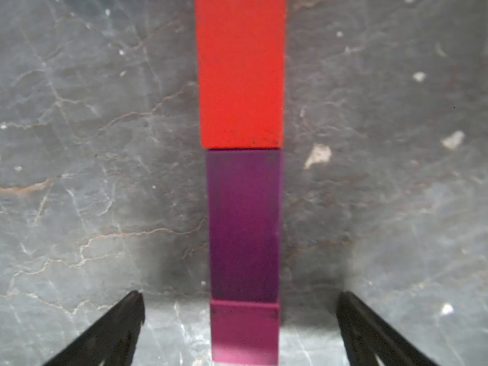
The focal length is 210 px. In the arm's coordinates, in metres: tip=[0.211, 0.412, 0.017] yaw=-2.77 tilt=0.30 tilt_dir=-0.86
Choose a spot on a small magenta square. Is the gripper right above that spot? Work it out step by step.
Small magenta square: at (244, 329)
Where the gripper would land: (247, 300)
Offset right in the picture ≈ 0.000 m
Offset up in the picture ≈ -0.005 m
Picture right, in the arm's axes = (cos(yaw), sin(yaw)) = (cos(-2.77), sin(-2.77)) = (-0.932, -0.363)
Picture up, in the arm's axes = (-sin(yaw), cos(yaw)) = (0.363, -0.932)
Move = offset right * picture right + offset up * picture up = 0.000 * (-0.932, -0.363) + (-0.005) * (0.363, -0.932) = (-0.002, 0.005) m
New position = tip + move = (0.211, 0.412) + (-0.002, 0.005) = (0.209, 0.417) m
Distance to move = sqrt((-0.002)^2 + 0.005^2) = 0.005 m
Lined up (within 0.02 m)? 0.005 < 0.02, so yes
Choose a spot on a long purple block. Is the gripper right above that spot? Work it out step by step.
Long purple block: at (243, 225)
Where the gripper would land: (247, 300)
Offset right in the picture ≈ -0.001 m
Offset up in the picture ≈ 0.038 m
Picture right, in the arm's axes = (cos(yaw), sin(yaw)) = (cos(-2.77), sin(-2.77)) = (-0.932, -0.363)
Picture up, in the arm's axes = (-sin(yaw), cos(yaw)) = (0.363, -0.932)
Move = offset right * picture right + offset up * picture up = -0.001 * (-0.932, -0.363) + 0.038 * (0.363, -0.932) = (0.015, -0.035) m
New position = tip + move = (0.211, 0.412) + (0.015, -0.035) = (0.226, 0.377) m
Distance to move = sqrt(0.015^2 + (-0.035)^2) = 0.038 m
Lined up (within 0.02 m)? 0.038 >= 0.02, so no
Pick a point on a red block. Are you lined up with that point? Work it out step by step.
Red block: at (241, 72)
Where the gripper would land: (247, 300)
Offset right in the picture ≈ -0.001 m
Offset up in the picture ≈ 0.087 m
Picture right, in the arm's axes = (cos(yaw), sin(yaw)) = (cos(-2.77), sin(-2.77)) = (-0.932, -0.363)
Picture up, in the arm's axes = (-sin(yaw), cos(yaw)) = (0.363, -0.932)
Move = offset right * picture right + offset up * picture up = -0.001 * (-0.932, -0.363) + 0.087 * (0.363, -0.932) = (0.033, -0.081) m
New position = tip + move = (0.211, 0.412) + (0.033, -0.081) = (0.244, 0.331) m
Distance to move = sqrt(0.033^2 + (-0.081)^2) = 0.087 m
Lined up (within 0.02 m)? 0.087 >= 0.02, so no
